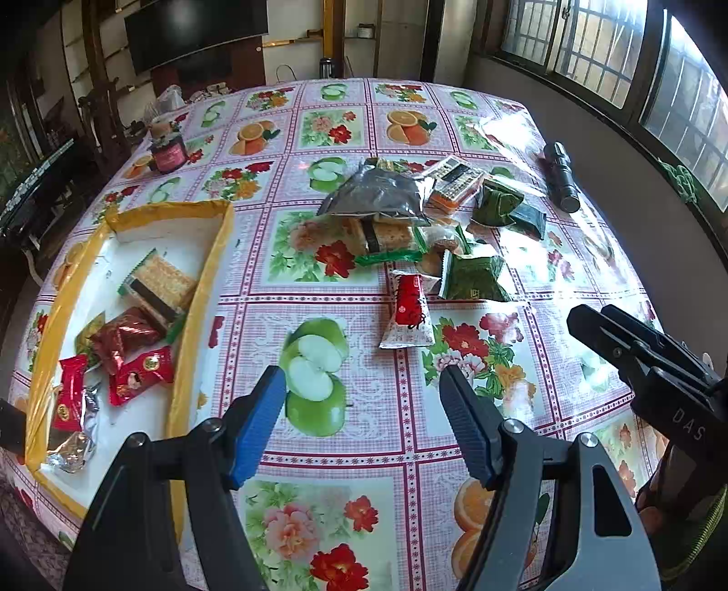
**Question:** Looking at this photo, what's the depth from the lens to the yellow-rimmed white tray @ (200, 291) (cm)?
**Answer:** Its depth is about 17.4 cm.

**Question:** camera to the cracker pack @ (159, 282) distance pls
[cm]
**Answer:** 19.7 cm.

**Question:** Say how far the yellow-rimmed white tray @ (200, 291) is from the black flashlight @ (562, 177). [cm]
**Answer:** Roughly 47.5 cm.

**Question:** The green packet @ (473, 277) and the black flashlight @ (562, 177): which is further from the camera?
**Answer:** It would be the black flashlight.

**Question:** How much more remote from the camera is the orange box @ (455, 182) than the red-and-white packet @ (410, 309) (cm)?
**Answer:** It's 9.4 cm farther away.

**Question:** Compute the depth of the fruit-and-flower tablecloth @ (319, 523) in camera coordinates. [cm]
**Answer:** Roughly 12.8 cm from the viewpoint.

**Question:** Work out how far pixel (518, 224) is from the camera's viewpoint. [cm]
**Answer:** Roughly 28.0 cm from the viewpoint.

